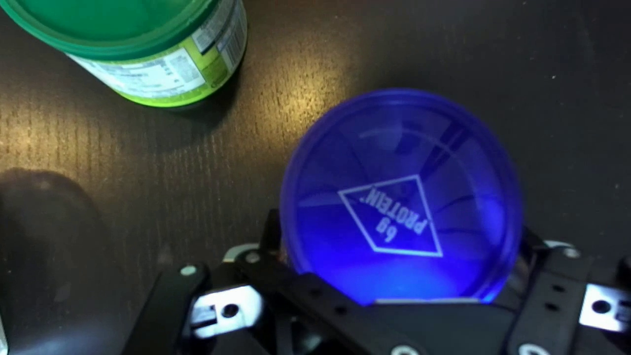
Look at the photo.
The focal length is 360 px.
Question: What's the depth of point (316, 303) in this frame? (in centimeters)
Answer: 8.8 cm

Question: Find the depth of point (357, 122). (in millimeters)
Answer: 143 mm

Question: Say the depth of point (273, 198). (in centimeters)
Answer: 19.0 cm

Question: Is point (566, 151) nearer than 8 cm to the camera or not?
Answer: no

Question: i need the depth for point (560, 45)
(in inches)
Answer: 8.3 in

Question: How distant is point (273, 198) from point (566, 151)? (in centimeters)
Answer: 16.5 cm

